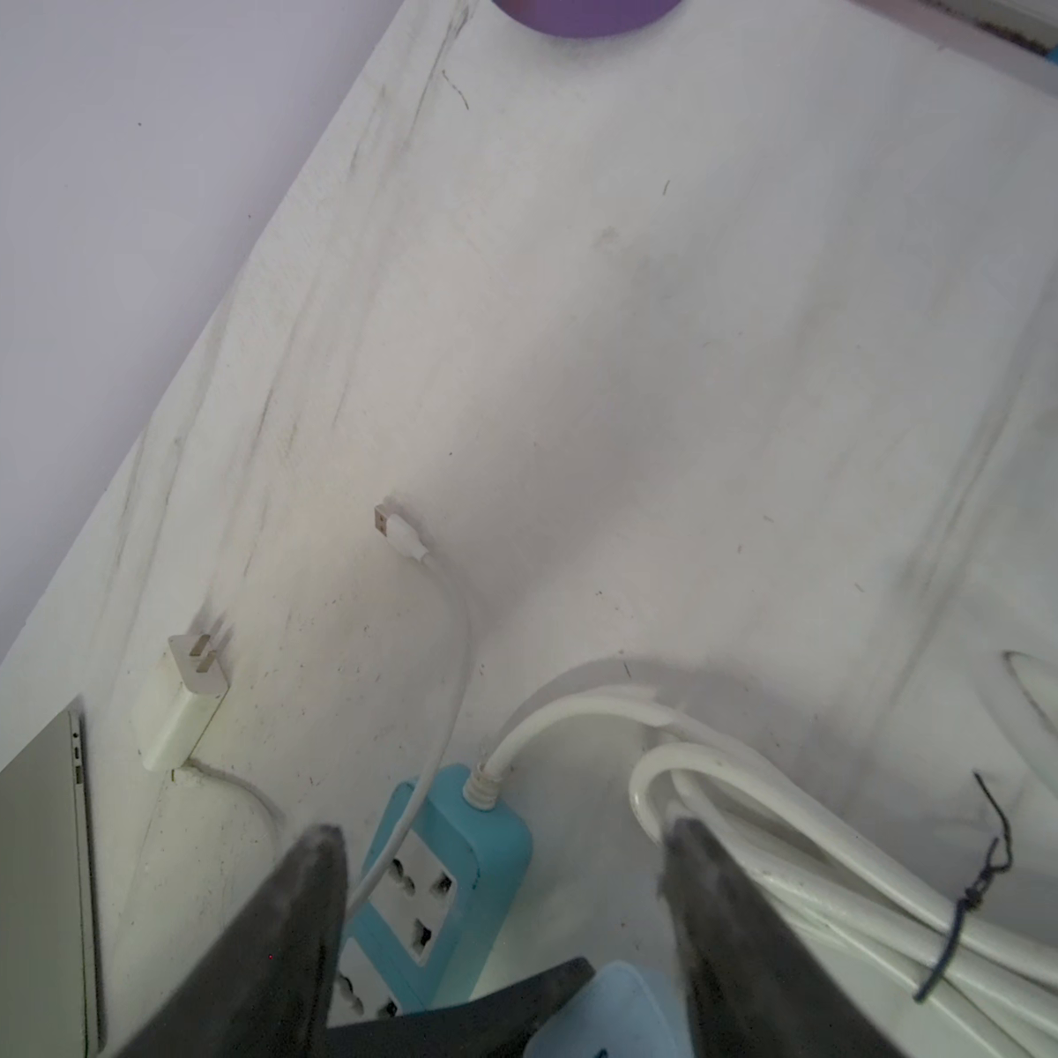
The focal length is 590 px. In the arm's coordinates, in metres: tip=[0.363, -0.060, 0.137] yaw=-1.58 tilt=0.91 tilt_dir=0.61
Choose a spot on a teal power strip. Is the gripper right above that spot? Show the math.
Teal power strip: at (488, 847)
Where the gripper would land: (714, 772)
Gap right in the image ≈ -0.081 m
Gap up in the image ≈ -0.031 m
Image right, in the arm's axes = (cos(yaw), sin(yaw)) = (cos(-1.58), sin(-1.58)) = (-0.009, -1.000)
Image up, in the arm's axes = (-sin(yaw), cos(yaw)) = (1.000, -0.009)
Move = gap right * image right + gap up * image up = -0.081 * (-0.009, -1.000) + (-0.031) * (1.000, -0.009) = (-0.030, 0.081) m
Target = tip + move = (0.363, -0.060) + (-0.030, 0.081) = (0.333, 0.021) m
Length of the move = sqrt((-0.030)^2 + 0.081^2) = 0.086 m
Lined up (within 0.02 m)? 0.086 >= 0.02, so no
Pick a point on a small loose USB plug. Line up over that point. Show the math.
Small loose USB plug: at (391, 527)
Where the gripper would land: (714, 772)
Gap right in the image ≈ -0.152 m
Gap up in the image ≈ 0.091 m
Image right, in the arm's axes = (cos(yaw), sin(yaw)) = (cos(-1.58), sin(-1.58)) = (-0.009, -1.000)
Image up, in the arm's axes = (-sin(yaw), cos(yaw)) = (1.000, -0.009)
Move = gap right * image right + gap up * image up = -0.152 * (-0.009, -1.000) + 0.091 * (1.000, -0.009) = (0.092, 0.151) m
Target = tip + move = (0.363, -0.060) + (0.092, 0.151) = (0.455, 0.091) m
Length of the move = sqrt(0.092^2 + 0.151^2) = 0.177 m
Lined up to begin with (within 0.02 m)? 0.177 >= 0.02, so no
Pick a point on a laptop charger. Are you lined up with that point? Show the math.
Laptop charger: at (181, 702)
Where the gripper would land: (714, 772)
Gap right in the image ≈ -0.292 m
Gap up in the image ≈ 0.009 m
Image right, in the arm's axes = (cos(yaw), sin(yaw)) = (cos(-1.58), sin(-1.58)) = (-0.009, -1.000)
Image up, in the arm's axes = (-sin(yaw), cos(yaw)) = (1.000, -0.009)
Move = gap right * image right + gap up * image up = -0.292 * (-0.009, -1.000) + 0.009 * (1.000, -0.009) = (0.012, 0.292) m
Target = tip + move = (0.363, -0.060) + (0.012, 0.292) = (0.375, 0.232) m
Length of the move = sqrt(0.012^2 + 0.292^2) = 0.292 m
Lined up (within 0.02 m)? 0.292 >= 0.02, so no
